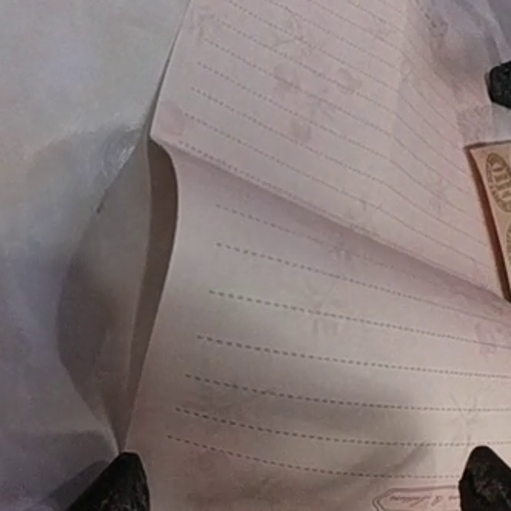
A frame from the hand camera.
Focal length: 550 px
gripper-frame up/down to the paper seen at 337,350 (millimeters; positive means down) ... -20
lateral gap to the paper seen at 337,350 (millimeters; count left as positive) ... -6
depth to the paper seen at 337,350 (millimeters) ... 99
